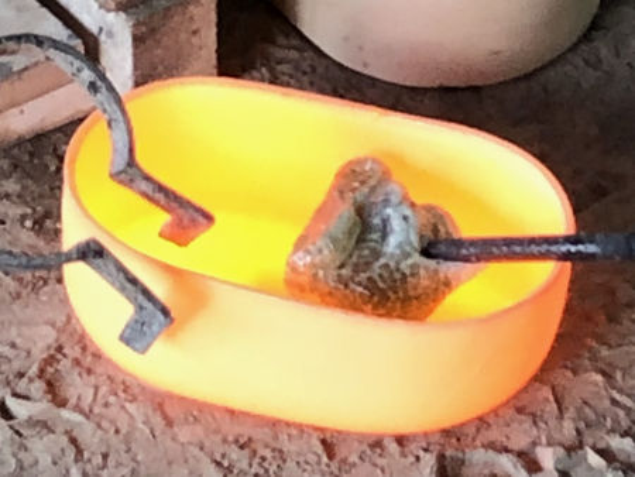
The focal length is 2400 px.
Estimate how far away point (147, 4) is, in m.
1.681
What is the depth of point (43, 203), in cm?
168.3
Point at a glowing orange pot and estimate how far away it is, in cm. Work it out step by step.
Pixel: (257, 234)
Edge pixels: (67, 196), (558, 319)
Size in the image = √((558 − 67)² + (319 − 196)²) = 506 px
Physical size ≈ 33.0 cm
Distance from the camera = focal length × physical size ÷ size in the image = 2400 × 33.0 ÷ 506 = 156.5 cm
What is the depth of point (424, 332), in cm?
145.4
